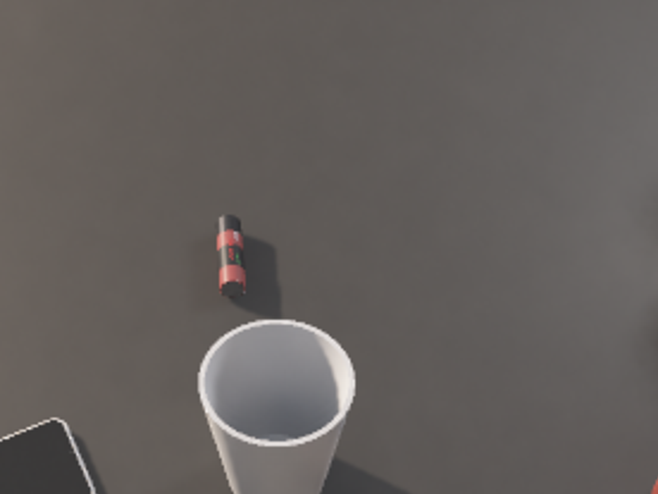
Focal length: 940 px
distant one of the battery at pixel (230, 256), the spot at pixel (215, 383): the battery at pixel (230, 256)
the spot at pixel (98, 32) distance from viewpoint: 34.3 in
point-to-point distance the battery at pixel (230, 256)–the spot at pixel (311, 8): 13.7 in
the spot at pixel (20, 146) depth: 29.8 in
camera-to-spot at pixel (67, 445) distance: 21.8 in
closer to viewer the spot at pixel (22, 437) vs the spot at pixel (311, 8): the spot at pixel (22, 437)
